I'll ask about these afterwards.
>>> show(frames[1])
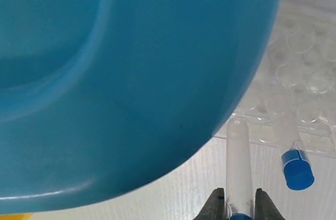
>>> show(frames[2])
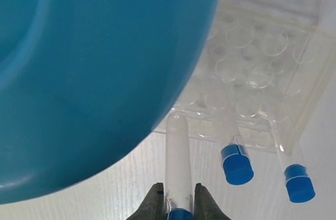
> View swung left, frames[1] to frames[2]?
No.
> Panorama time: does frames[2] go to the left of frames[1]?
No.
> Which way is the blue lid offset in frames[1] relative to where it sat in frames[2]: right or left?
Right.
